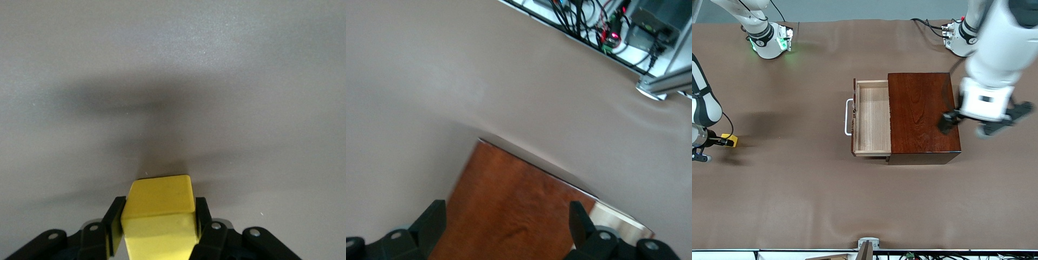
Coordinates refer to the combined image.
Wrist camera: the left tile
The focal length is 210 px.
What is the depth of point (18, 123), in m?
0.165
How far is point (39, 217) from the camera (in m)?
0.190
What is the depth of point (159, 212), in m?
0.138
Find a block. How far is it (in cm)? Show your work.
Location: (160, 214)
Edge pixels: (121, 223), (195, 216)
Apparent span = √((195 - 121)² + (223 - 216)²) = 74 px
Real span ≈ 4.9 cm
Distance = focal length · real span / apparent span = 210 · 4.9 / 74 = 13.9 cm
